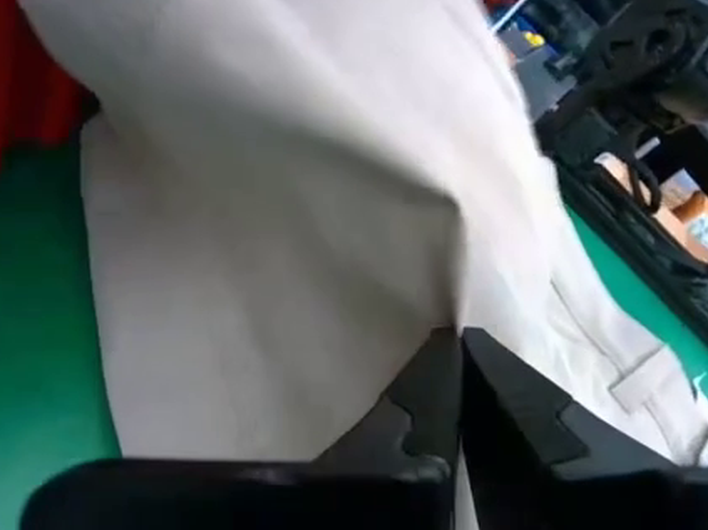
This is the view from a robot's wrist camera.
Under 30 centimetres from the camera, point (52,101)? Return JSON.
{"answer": true}
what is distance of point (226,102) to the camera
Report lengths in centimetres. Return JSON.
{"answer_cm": 12.7}
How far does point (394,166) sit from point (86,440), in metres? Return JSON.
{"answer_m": 0.119}
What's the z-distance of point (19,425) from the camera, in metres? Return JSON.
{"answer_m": 0.155}
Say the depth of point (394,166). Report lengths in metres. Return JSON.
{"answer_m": 0.121}
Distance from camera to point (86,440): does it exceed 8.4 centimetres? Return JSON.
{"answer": true}
